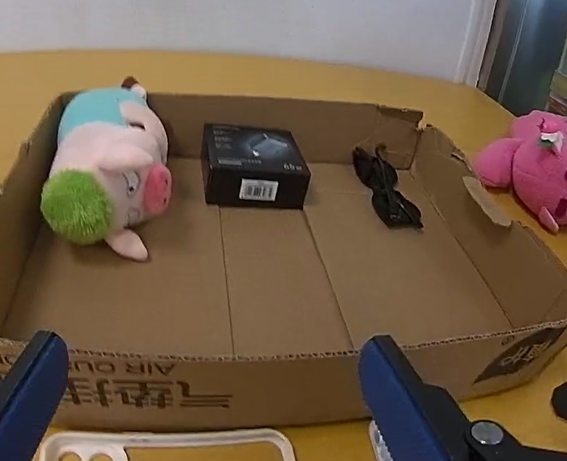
- sensor-to-pixel (229,285) distance (centimeters): 36.2
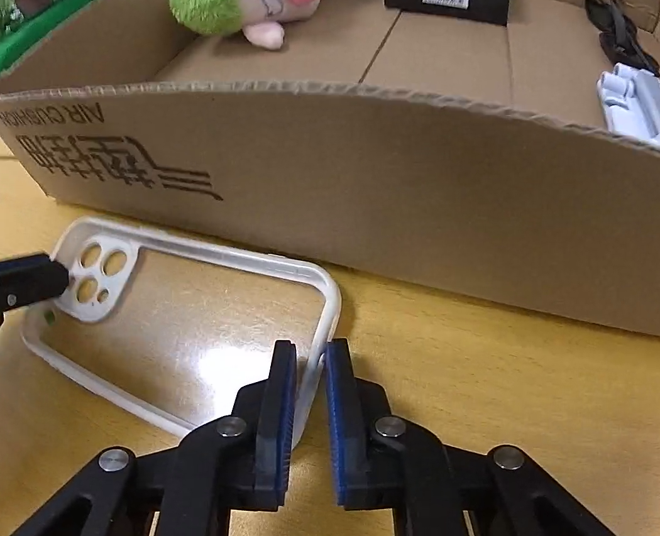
- sensor-to-pixel (55,509) distance (centimeters): 4.6
